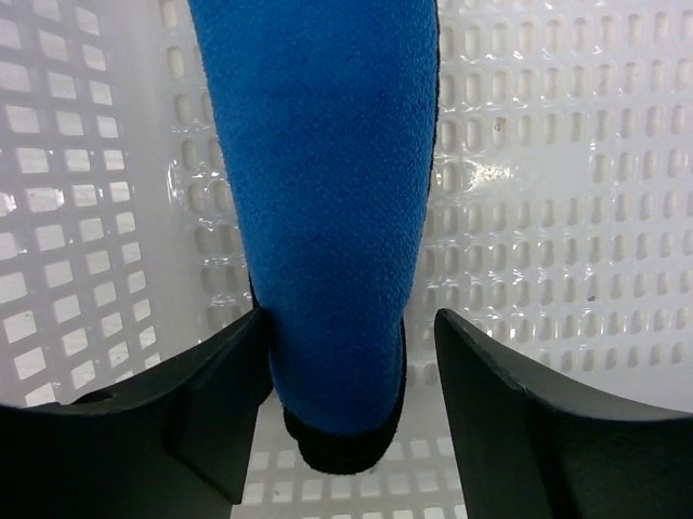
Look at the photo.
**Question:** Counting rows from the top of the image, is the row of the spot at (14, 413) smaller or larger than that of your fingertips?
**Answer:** Larger.

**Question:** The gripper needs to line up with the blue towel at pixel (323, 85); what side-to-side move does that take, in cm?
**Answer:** 0.6 cm left.

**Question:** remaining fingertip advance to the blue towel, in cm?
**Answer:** 1.4 cm.

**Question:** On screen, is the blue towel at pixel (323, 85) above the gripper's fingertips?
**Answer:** Yes.

